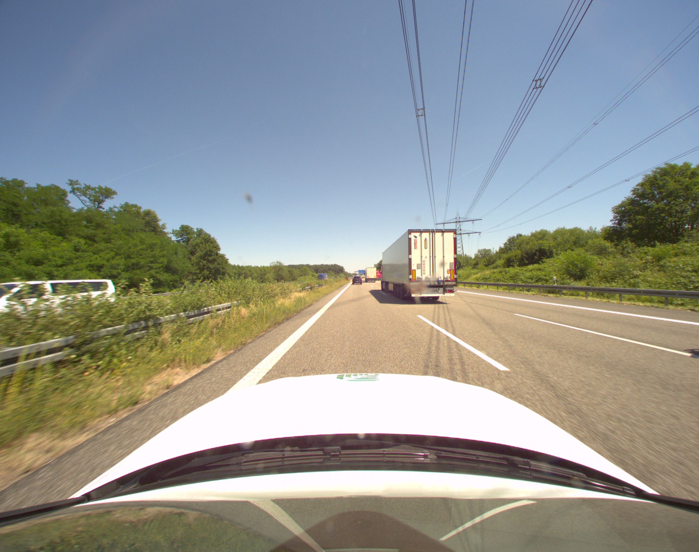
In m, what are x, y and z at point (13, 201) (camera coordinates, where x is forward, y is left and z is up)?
(37.59, 49.03, 10.35)

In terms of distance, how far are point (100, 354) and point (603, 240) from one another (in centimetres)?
6105

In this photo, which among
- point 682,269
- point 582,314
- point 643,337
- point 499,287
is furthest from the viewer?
point 499,287

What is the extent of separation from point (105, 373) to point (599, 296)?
2308cm

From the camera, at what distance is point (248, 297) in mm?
9565

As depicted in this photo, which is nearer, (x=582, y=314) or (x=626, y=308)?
(x=582, y=314)

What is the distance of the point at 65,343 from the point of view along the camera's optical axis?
11.7 feet

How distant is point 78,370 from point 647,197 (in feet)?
200

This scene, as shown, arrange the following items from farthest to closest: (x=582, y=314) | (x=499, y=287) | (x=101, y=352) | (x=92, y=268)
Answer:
1. (x=92, y=268)
2. (x=499, y=287)
3. (x=582, y=314)
4. (x=101, y=352)

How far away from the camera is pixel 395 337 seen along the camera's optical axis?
21.8ft

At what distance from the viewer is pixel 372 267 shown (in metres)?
68.7

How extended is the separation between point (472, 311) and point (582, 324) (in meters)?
3.85

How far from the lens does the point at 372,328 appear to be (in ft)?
25.6

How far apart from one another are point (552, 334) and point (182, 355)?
8387mm

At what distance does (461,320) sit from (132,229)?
224ft

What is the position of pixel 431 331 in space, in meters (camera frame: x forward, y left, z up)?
(7.17, -2.12, -1.54)

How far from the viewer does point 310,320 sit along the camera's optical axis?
952 centimetres

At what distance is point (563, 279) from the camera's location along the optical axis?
19.9 metres

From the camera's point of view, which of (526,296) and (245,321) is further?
(526,296)

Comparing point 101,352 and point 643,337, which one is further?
point 643,337

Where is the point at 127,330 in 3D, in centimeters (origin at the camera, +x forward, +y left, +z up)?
(455, 395, -96)

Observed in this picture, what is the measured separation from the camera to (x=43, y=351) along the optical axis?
10.3 ft

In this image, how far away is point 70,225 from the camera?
3346 cm
